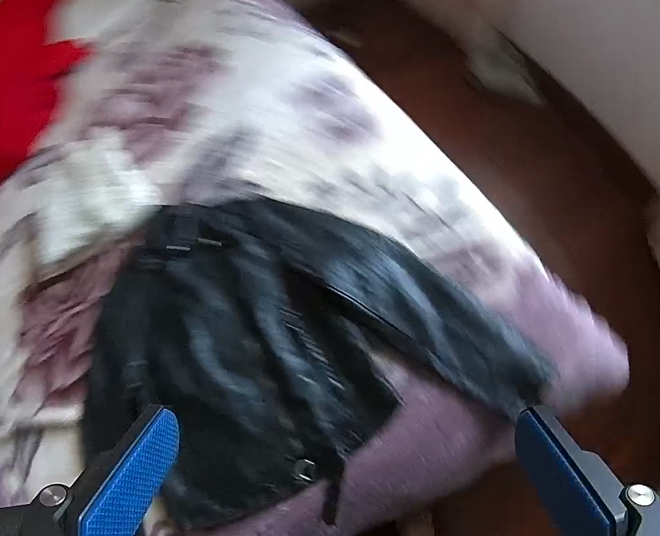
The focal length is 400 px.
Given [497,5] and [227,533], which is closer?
[227,533]

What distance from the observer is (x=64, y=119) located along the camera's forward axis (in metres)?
1.115

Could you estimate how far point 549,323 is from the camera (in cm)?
65.4

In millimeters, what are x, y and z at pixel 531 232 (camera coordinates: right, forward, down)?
(693, 1264, -131)

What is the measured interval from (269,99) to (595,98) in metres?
1.232

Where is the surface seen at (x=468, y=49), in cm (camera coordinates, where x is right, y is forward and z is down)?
(60.4, 153.8, -99.6)

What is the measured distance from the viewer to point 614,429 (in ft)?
3.221

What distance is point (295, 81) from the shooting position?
37.50 inches

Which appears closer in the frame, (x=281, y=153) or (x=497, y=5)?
(x=281, y=153)

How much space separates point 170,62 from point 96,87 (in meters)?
0.315

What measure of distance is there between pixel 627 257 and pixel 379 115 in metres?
1.049

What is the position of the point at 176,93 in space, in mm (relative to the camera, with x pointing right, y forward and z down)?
(-445, 1020, -505)

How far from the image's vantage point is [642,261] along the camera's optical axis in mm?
1153

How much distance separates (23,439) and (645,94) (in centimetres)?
213.4

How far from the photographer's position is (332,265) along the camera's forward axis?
0.717m

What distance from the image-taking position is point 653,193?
1150 millimetres

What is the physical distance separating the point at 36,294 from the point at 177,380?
554 mm

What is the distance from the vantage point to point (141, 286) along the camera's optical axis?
79.4cm

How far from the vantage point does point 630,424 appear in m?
0.971

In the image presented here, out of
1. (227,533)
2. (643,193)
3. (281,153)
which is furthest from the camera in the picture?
(643,193)

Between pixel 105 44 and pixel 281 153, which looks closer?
pixel 281 153

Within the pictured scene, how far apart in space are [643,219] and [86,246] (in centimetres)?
182.0

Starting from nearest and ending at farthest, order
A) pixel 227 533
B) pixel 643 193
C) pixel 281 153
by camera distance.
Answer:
pixel 227 533 → pixel 281 153 → pixel 643 193
